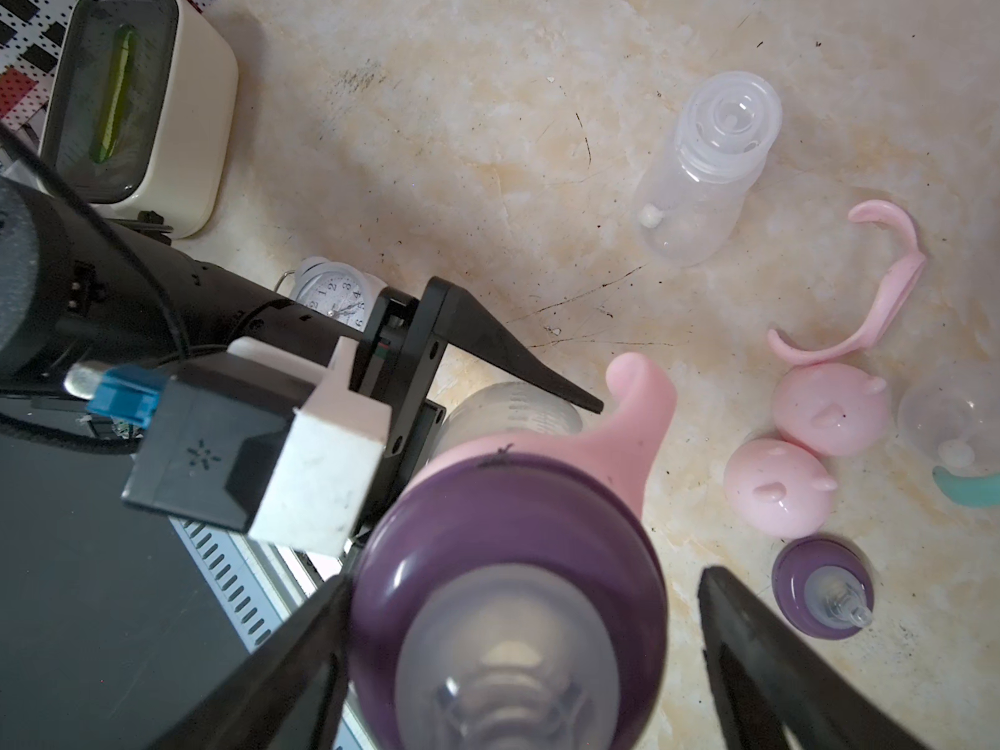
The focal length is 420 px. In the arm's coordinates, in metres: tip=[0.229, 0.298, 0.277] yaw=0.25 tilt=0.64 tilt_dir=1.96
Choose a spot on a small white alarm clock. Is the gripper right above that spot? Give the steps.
Small white alarm clock: at (335, 299)
Spot straight below the gripper: (559, 491)
Offset right in the picture: about -0.184 m
Offset up in the picture: about 0.147 m
Picture right, in the arm's axes = (cos(yaw), sin(yaw)) = (cos(0.25), sin(0.25)) = (0.969, 0.247)
Picture up, in the arm's axes = (-sin(yaw), cos(yaw)) = (-0.247, 0.969)
Move = offset right * picture right + offset up * picture up = -0.184 * (0.969, 0.247) + 0.147 * (-0.247, 0.969) = (-0.215, 0.097) m
Target = tip + move = (0.229, 0.298) + (-0.215, 0.097) = (0.014, 0.395) m
Length of the move = sqrt((-0.215)^2 + 0.097^2) = 0.236 m
Lined up (within 0.02 m)? 0.236 >= 0.02, so no
